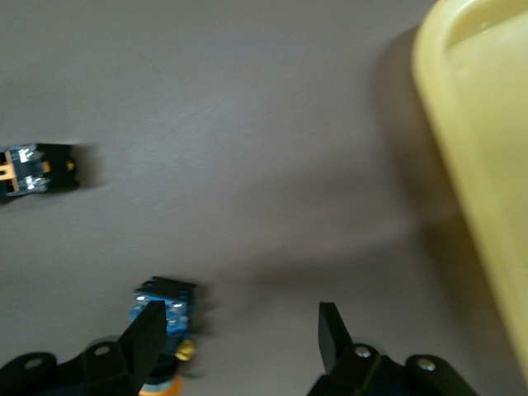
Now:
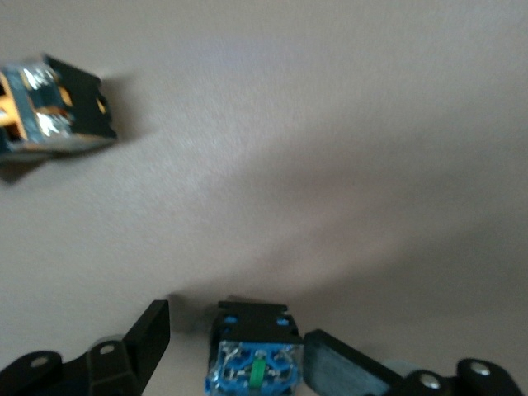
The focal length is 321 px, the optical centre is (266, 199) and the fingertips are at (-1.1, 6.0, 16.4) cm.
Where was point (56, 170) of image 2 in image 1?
[35, 199]
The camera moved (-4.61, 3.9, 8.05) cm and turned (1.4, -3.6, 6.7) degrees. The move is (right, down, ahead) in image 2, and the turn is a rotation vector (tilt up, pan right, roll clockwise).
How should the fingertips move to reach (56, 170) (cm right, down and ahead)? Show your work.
Match in image 1: (35, 199)
Lens distortion: small
With the camera's turn undone = (35, 199) rotated by (-1.4, 3.6, -6.7) degrees = (66, 231)
Shift in y = 231 - 170 = 61 px
Pixels from centre = 231 - 199 = 32 px
Depth = (focal length × move down - pixels from centre × move ahead) / shift = (321 × 3.9 - 32 × 8.05) / 61 = (1251.9 - 257.6) / 61 = 994.3 / 61 = 16.3 cm
Right of the camera = (x - centre x) × depth / focal length = (56 - 266) × 16.3 / 321 = -10.7 cm
Down from the camera = (y - centre y) × depth / focal length = (170 - 199) × 16.3 / 321 = -1.5 cm
From the fingertips = (right, down, depth) - fingertips = (-10.7, -1.5, 16.3) - (-1.1, 6.0, 16.4) = (-9.6, -7.5, -0.1) cm
If I closed now, would that point be between the fingertips? no
